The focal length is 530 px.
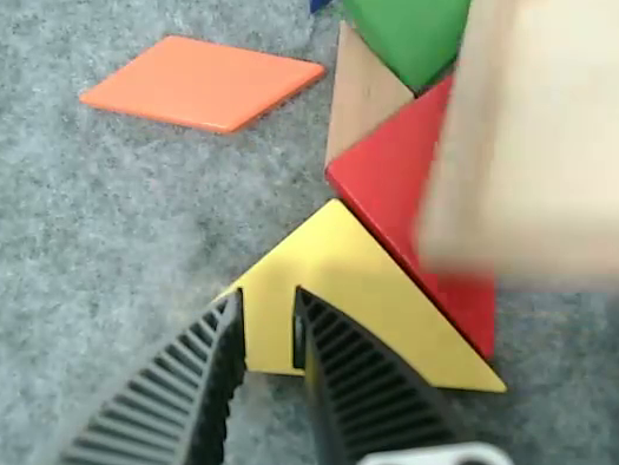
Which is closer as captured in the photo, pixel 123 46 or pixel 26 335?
pixel 26 335

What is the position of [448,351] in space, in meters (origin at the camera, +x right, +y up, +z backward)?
(0.037, -0.032, -0.143)

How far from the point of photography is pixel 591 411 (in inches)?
5.60

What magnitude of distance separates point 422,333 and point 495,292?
0.025 meters

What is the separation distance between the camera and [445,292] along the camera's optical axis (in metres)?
0.148

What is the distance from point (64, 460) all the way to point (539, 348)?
0.120 m

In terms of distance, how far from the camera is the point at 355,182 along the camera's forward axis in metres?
0.156

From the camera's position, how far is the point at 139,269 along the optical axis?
15.4 centimetres

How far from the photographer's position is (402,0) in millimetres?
163

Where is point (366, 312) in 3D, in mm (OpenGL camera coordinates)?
(15, -22, -146)

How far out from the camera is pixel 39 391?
0.146 meters

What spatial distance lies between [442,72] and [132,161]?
100 millimetres

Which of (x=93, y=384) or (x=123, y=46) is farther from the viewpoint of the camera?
(x=123, y=46)

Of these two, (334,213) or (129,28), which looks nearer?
(334,213)

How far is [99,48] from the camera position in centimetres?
17.1

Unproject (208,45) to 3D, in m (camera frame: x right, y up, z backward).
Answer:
(-0.032, 0.059, -0.168)

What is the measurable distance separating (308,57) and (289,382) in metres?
0.100

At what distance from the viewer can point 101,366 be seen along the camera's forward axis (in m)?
0.147

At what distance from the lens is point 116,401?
89 millimetres

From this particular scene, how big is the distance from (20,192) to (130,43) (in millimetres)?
58

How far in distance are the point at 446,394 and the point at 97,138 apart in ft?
0.416
